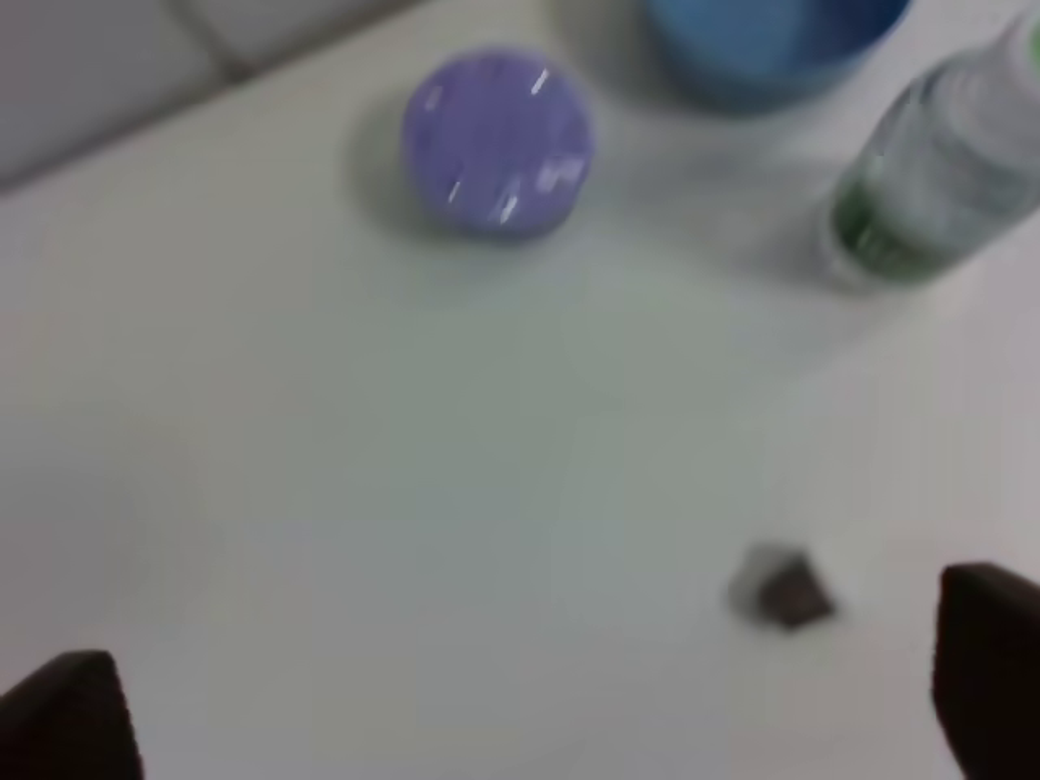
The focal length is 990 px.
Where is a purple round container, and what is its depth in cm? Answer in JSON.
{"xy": [496, 142], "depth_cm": 37.4}
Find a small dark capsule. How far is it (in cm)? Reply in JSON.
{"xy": [792, 593], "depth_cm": 37.7}
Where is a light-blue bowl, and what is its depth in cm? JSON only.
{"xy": [772, 39], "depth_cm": 42.9}
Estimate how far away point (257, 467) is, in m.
0.420
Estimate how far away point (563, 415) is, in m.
0.415
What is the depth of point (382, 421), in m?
0.420
